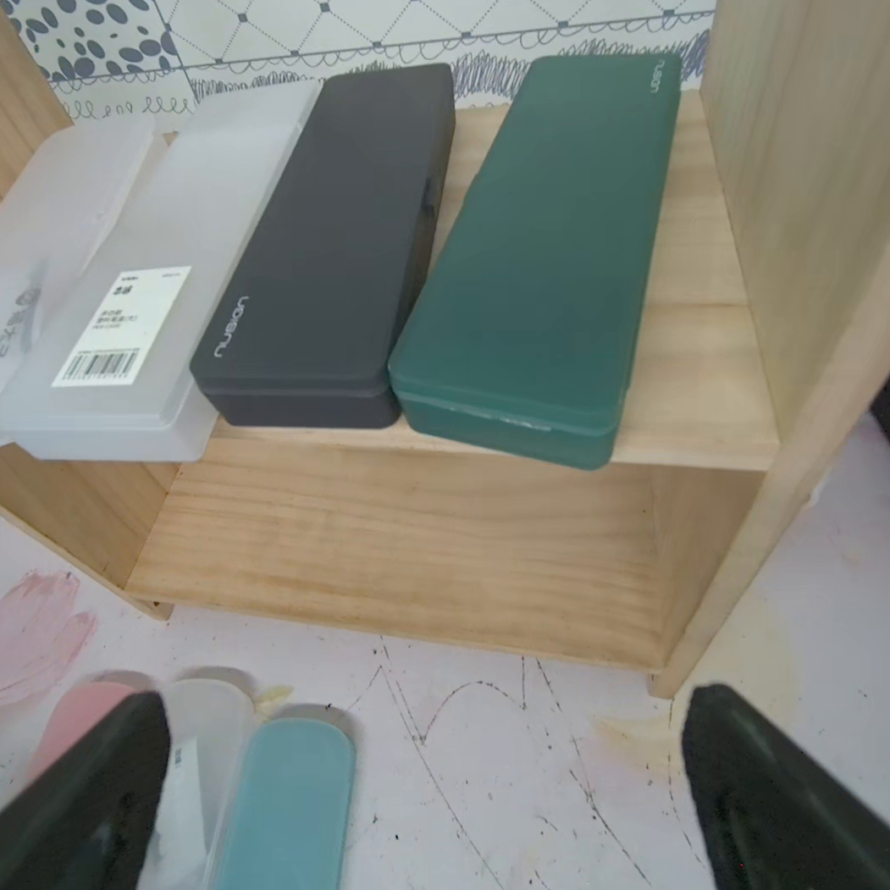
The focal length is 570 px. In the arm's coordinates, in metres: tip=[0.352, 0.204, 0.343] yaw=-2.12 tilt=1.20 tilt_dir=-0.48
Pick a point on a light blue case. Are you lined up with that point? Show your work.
Light blue case: at (278, 869)
Where the gripper would land if it went straight down: (512, 881)
Offset right in the image ≈ -0.139 m
Offset up in the image ≈ 0.004 m
Image right, in the arm's axes = (cos(yaw), sin(yaw)) = (cos(-2.12), sin(-2.12)) = (-0.522, -0.853)
Image up, in the arm's axes = (-sin(yaw), cos(yaw)) = (0.853, -0.522)
Move = offset right · image right + offset up · image up = -0.139 · (-0.522, -0.853) + 0.004 · (0.853, -0.522) = (0.076, 0.116) m
Target = tip + move = (0.352, 0.204) + (0.076, 0.116) = (0.428, 0.320) m
Distance to move = √(0.076² + 0.116²) = 0.139 m
Lined up (within 0.02 m)? 0.139 ≥ 0.02, so no
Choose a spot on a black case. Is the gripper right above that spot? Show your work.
Black case: at (289, 365)
Where the gripper would land if it went straight down: (512, 881)
Offset right in the image ≈ -0.047 m
Offset up in the image ≈ 0.101 m
Image right, in the arm's axes = (cos(yaw), sin(yaw)) = (cos(-2.12), sin(-2.12)) = (-0.522, -0.853)
Image up, in the arm's axes = (-sin(yaw), cos(yaw)) = (0.853, -0.522)
Move = offset right · image right + offset up · image up = -0.047 · (-0.522, -0.853) + 0.101 · (0.853, -0.522) = (0.111, -0.013) m
Target = tip + move = (0.352, 0.204) + (0.111, -0.013) = (0.463, 0.191) m
Distance to move = √(0.111² + (-0.013)²) = 0.112 m
Lined up (within 0.02 m)? 0.112 ≥ 0.02, so no
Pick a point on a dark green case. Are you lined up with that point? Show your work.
Dark green case: at (509, 368)
Where the gripper would land if it went straight down: (512, 881)
Offset right in the image ≈ 0.022 m
Offset up in the image ≈ 0.092 m
Image right, in the arm's axes = (cos(yaw), sin(yaw)) = (cos(-2.12), sin(-2.12)) = (-0.522, -0.853)
Image up, in the arm's axes = (-sin(yaw), cos(yaw)) = (0.853, -0.522)
Move = offset right · image right + offset up · image up = 0.022 · (-0.522, -0.853) + 0.092 · (0.853, -0.522) = (0.067, -0.067) m
Target = tip + move = (0.352, 0.204) + (0.067, -0.067) = (0.419, 0.137) m
Distance to move = √(0.067² + (-0.067)²) = 0.095 m
Lined up (within 0.02 m)? 0.095 ≥ 0.02, so no
